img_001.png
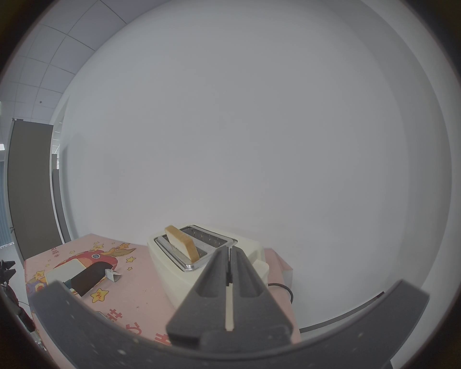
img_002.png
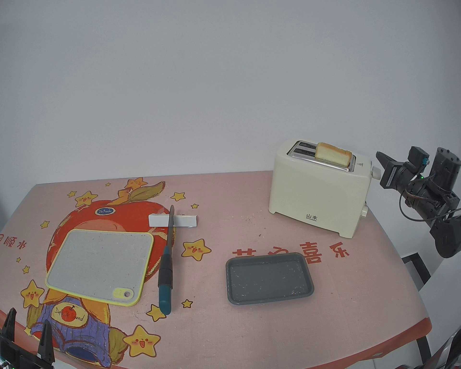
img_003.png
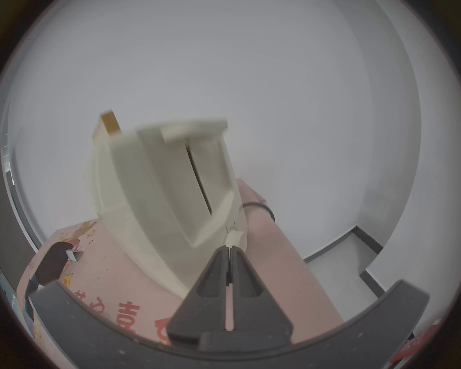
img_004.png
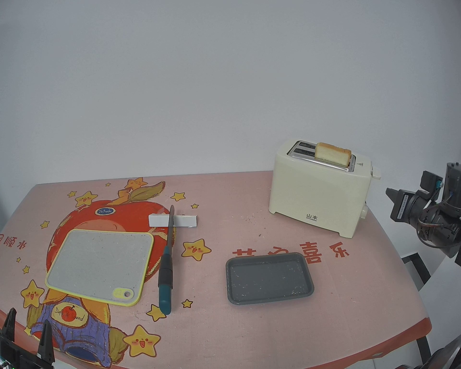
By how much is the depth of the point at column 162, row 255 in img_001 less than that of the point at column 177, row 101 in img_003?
155 mm.
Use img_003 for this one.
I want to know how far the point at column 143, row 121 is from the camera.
313 mm.
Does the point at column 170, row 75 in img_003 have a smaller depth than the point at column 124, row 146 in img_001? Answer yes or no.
Yes.
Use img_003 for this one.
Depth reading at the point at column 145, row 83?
285 mm.
